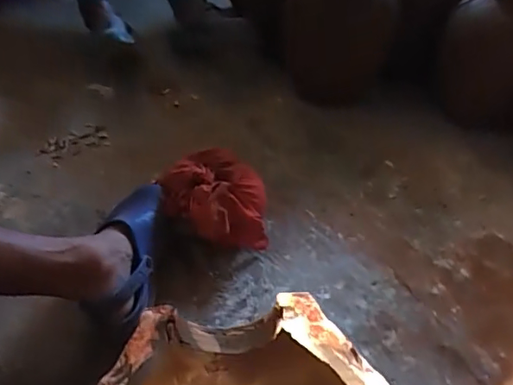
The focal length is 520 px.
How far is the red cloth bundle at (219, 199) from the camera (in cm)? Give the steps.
Opposite edges: (162, 198), (266, 198)
Physical span ~ 17.2 cm
Span in the image = 266 - 162 = 104 px
Depth = focal length * physical span / span in the image = 520 * 17.2 / 104 = 86.0 cm
